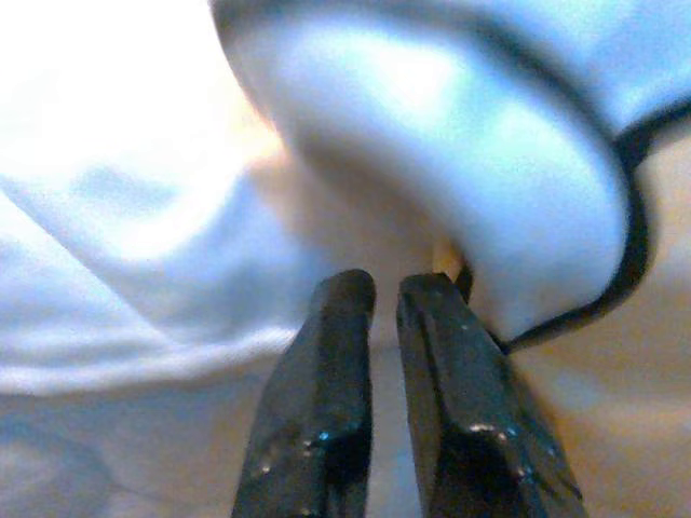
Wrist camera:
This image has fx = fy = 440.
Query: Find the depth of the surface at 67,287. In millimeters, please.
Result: roughly 123 mm
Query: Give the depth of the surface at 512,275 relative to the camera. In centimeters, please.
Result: roughly 8.5 cm
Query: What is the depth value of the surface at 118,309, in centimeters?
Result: roughly 12.6 cm
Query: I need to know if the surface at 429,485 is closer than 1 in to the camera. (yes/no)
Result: no
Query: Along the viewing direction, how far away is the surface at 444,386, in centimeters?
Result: roughly 6.2 cm
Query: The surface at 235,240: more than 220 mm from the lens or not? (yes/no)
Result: no
